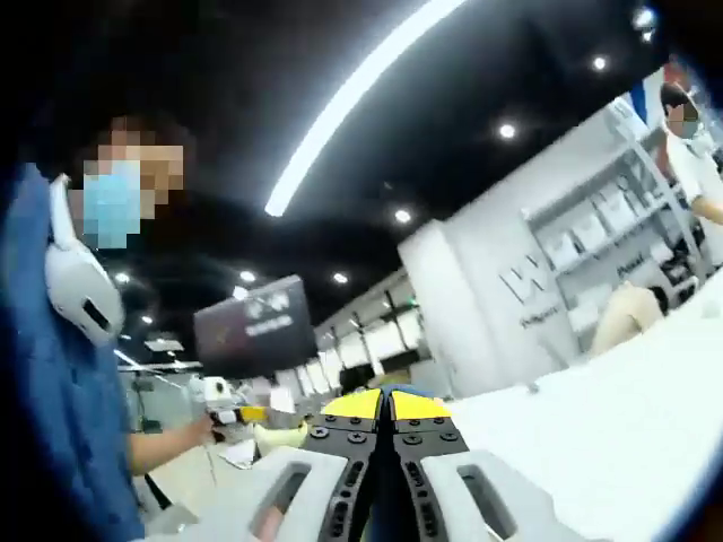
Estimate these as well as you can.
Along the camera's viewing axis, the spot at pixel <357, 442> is 61 mm out.
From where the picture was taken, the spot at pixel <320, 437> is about 62 mm away.
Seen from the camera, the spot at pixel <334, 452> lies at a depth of 59 mm.
